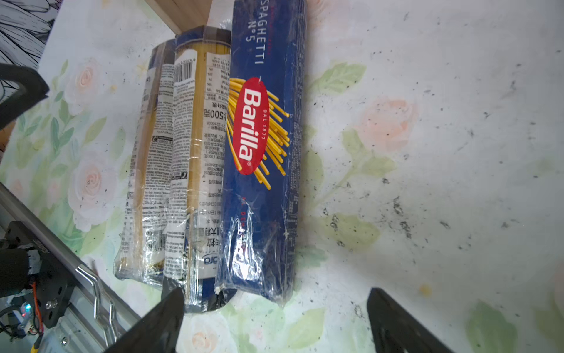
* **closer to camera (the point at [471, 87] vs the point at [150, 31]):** The point at [471, 87].
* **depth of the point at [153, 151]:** 212 millimeters.
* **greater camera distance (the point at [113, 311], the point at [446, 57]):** The point at [113, 311].
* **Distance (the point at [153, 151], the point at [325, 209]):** 188 millimeters.
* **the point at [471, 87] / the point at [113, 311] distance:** 434 millimeters.
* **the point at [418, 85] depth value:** 169 millimeters.
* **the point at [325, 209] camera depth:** 182 millimeters.
